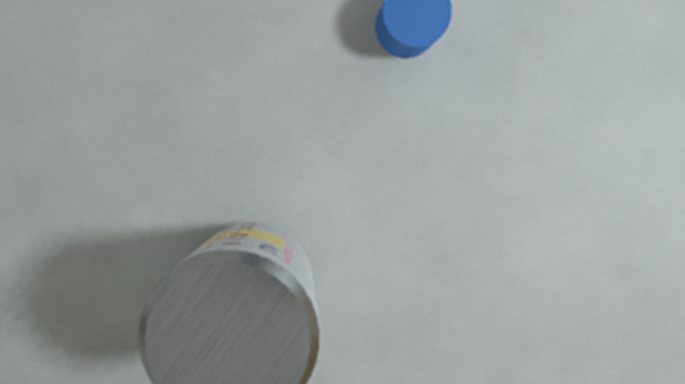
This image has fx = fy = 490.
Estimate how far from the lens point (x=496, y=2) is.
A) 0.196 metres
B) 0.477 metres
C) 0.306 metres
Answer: C
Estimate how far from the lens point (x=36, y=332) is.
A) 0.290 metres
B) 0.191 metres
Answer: A
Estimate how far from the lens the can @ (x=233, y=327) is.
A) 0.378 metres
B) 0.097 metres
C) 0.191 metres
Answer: C
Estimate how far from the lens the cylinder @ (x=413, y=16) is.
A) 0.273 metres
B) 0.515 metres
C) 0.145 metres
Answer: A
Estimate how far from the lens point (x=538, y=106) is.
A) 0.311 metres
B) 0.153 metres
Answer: A
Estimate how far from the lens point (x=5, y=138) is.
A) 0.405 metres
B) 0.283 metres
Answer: B
